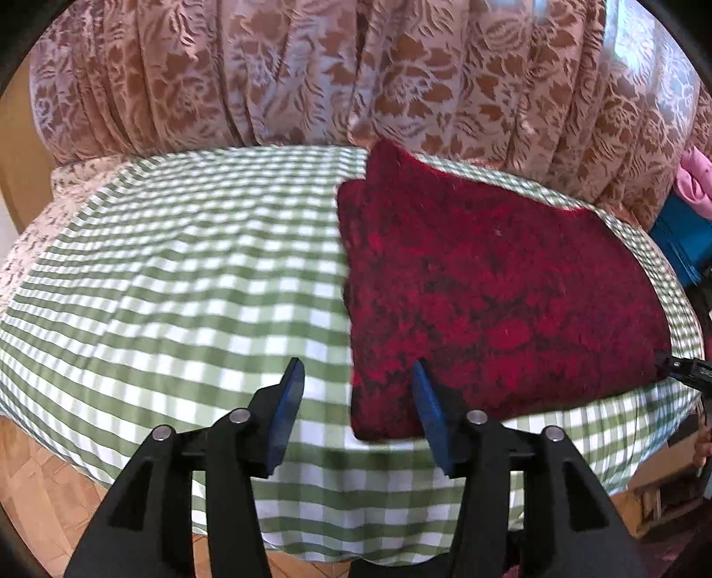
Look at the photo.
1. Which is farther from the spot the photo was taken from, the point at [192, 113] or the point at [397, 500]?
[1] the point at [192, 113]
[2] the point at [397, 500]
[1]
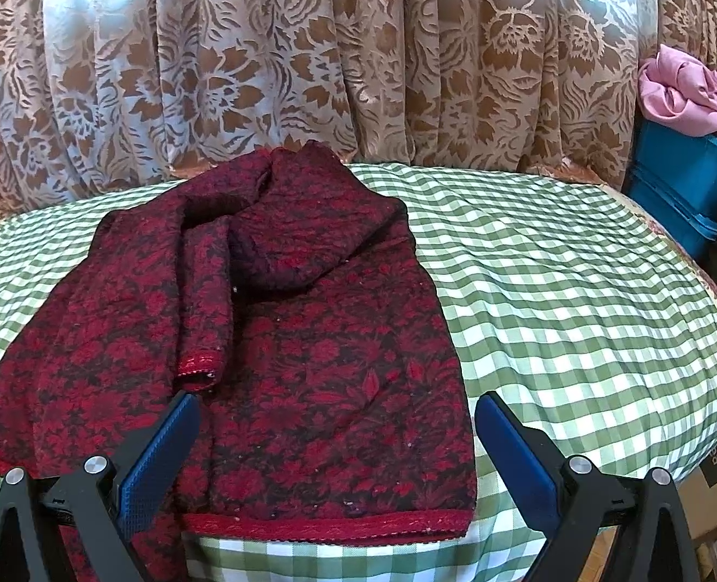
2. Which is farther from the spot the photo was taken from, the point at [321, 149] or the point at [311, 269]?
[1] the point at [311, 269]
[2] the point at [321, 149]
[2]
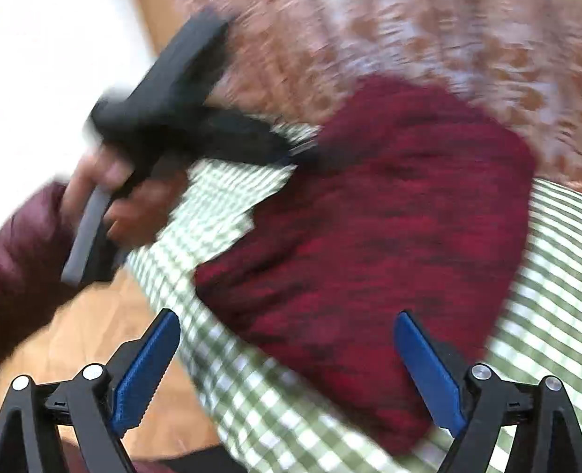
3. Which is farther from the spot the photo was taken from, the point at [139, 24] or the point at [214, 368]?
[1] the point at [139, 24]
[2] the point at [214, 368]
[1]
